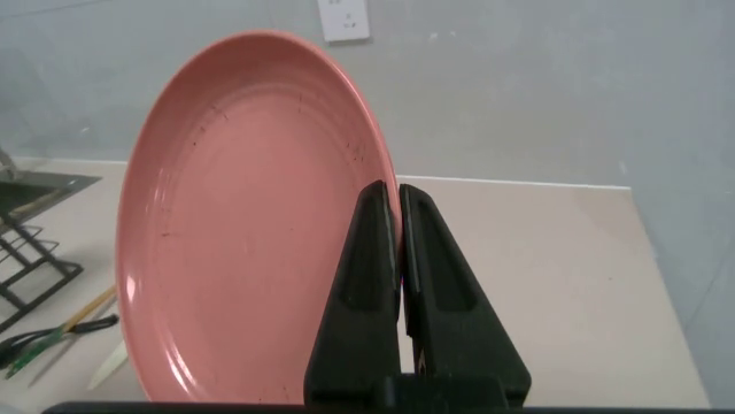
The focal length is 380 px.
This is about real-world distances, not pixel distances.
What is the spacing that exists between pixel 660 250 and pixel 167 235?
752 millimetres

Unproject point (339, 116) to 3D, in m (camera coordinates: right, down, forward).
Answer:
(-0.010, -0.035, 0.144)

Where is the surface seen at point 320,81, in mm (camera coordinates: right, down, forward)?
(-18, -50, 147)

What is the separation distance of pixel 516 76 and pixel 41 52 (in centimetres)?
107.8

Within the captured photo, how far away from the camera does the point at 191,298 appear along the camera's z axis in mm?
183

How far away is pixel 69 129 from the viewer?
104.1 centimetres

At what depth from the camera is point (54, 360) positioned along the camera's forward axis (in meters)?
0.51

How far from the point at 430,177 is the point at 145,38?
0.65 meters

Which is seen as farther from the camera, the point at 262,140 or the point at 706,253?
the point at 706,253

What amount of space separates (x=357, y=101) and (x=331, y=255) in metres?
0.06

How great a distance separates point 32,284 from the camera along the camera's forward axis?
0.67 m

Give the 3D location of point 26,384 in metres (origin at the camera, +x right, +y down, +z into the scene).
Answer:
(-0.437, 0.230, 0.481)

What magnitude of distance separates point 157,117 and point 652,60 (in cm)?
59.1

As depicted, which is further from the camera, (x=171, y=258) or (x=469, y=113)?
(x=469, y=113)

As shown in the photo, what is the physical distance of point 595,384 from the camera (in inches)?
15.68

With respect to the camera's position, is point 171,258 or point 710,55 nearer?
point 171,258

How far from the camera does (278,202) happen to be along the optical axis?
16.3 cm

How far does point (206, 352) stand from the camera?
0.571 ft

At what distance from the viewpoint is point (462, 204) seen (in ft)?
2.17

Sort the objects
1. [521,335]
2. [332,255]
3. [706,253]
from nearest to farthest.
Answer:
1. [332,255]
2. [521,335]
3. [706,253]

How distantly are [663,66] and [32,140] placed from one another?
61.60 inches

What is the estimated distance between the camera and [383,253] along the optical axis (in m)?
0.09

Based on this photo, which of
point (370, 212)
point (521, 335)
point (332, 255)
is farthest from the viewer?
point (521, 335)
